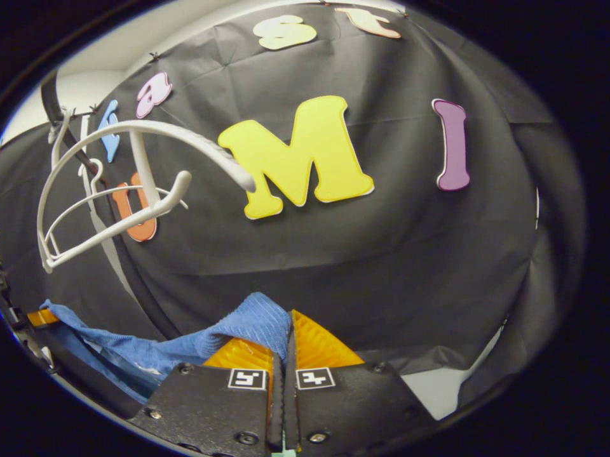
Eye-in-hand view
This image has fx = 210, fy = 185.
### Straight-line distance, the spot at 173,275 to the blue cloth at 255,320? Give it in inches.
around 28.8 inches

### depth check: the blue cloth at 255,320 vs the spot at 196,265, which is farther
the spot at 196,265

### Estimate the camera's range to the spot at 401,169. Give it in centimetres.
around 44.3 centimetres

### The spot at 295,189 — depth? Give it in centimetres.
around 49.7 centimetres

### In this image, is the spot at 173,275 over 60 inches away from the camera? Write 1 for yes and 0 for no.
0

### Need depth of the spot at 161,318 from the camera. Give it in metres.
around 0.772 metres

